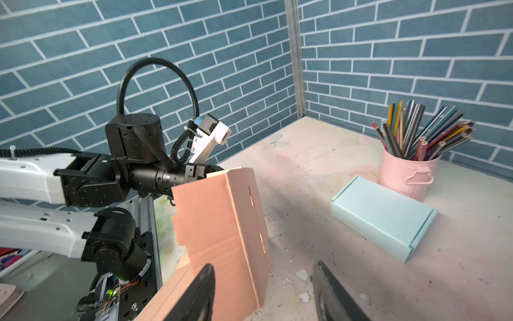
In the end effector's frame, what is the left/right and up/down move toward the orange cardboard near (218, 218)?
Jog 2.7 cm left and 0.4 cm up.
Distance the end effector must still advance to come level with the orange cardboard near (218, 218)?
3.3 cm or so.
Euclidean distance, fingertips → the box near (389, 217)?
That's about 34.8 cm.
